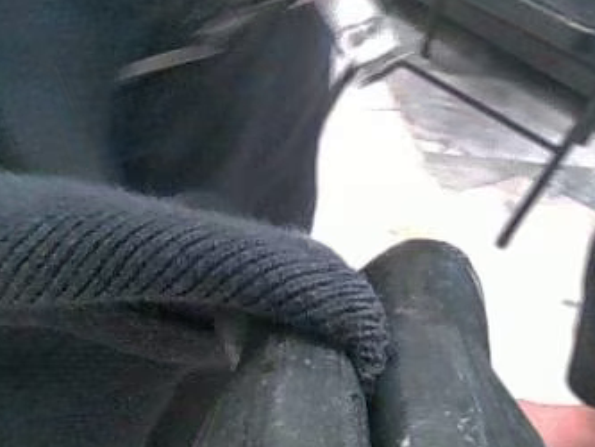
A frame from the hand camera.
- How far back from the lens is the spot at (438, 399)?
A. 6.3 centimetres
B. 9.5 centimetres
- A
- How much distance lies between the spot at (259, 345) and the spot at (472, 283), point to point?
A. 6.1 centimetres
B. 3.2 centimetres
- B
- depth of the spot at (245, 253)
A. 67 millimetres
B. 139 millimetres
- A
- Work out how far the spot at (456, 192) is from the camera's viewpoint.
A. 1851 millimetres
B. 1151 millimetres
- B
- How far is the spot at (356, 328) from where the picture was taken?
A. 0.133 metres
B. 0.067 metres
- B
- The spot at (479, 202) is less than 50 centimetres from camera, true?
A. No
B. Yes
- A
